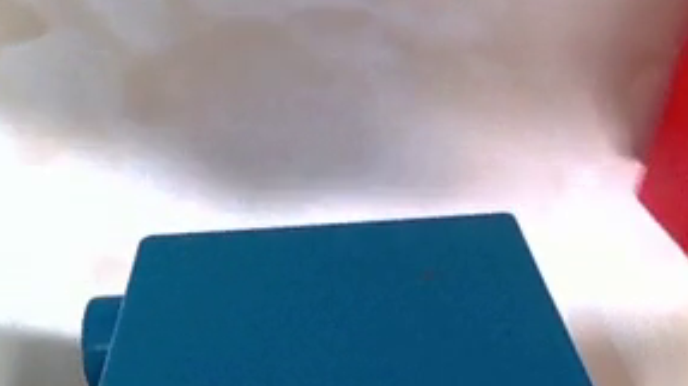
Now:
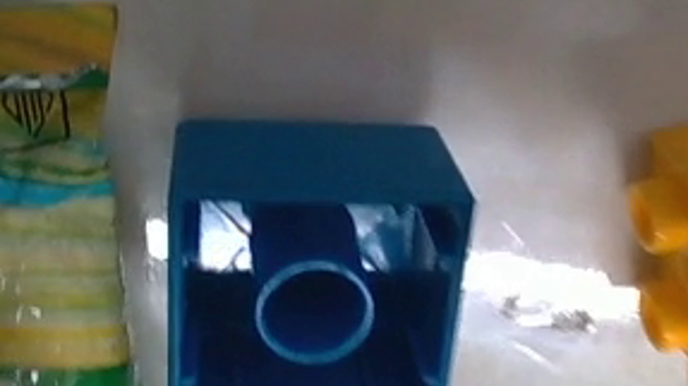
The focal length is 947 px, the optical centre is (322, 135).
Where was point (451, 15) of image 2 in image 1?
hidden
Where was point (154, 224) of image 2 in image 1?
out of view
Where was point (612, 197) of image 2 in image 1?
out of view
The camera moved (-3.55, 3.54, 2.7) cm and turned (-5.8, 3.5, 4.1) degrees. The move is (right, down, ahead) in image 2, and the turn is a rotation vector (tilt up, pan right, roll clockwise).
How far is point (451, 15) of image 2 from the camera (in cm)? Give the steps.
Match in image 1: hidden, so can't triangulate
Depth by eye ≈ 11.4 cm
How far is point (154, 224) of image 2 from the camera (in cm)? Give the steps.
Match in image 1: out of view, so can't triangulate
Depth by eye ≈ 12.2 cm
